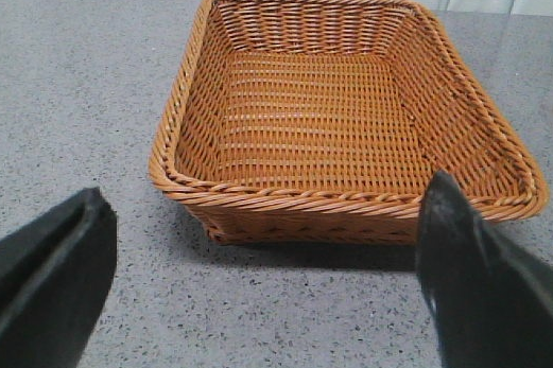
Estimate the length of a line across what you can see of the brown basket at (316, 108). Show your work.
True size ≈ 24.1 cm
Opposite edges: (163, 117), (504, 119)
Size in the image = √((504 − 163)² + (119 − 117)²) = 341 px
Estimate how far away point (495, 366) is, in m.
0.082
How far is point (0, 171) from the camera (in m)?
0.396
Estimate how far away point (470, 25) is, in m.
0.712
